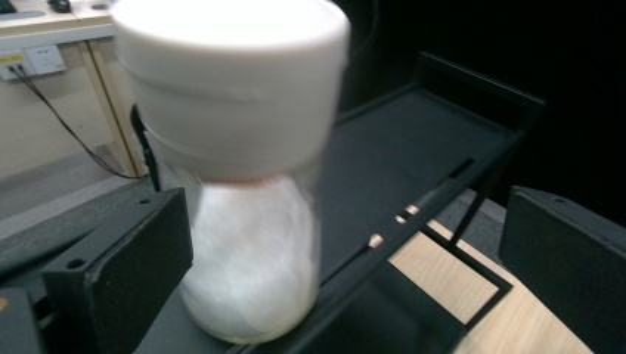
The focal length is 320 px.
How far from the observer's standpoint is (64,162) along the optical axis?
1406 millimetres

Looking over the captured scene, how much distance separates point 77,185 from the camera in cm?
145.8

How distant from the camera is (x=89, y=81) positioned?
1.22 meters

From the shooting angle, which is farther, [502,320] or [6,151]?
[6,151]

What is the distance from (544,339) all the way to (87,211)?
1602mm

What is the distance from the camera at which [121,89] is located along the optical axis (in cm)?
129.3

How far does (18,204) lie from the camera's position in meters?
1.33

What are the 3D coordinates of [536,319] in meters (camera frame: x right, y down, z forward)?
(0.333, 0.212, 0.474)

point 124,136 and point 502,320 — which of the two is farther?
point 124,136

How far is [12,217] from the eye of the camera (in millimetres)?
1316

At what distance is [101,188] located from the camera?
1483mm

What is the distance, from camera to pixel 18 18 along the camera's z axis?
1.05 metres

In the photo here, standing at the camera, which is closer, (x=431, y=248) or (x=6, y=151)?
(x=431, y=248)

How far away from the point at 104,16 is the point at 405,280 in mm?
1326

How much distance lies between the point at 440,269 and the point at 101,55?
1.34 meters

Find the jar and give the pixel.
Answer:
[244,221]

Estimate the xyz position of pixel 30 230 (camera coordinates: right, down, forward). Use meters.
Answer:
(-1.136, 0.215, 1.276)

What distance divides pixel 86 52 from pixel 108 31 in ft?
0.36
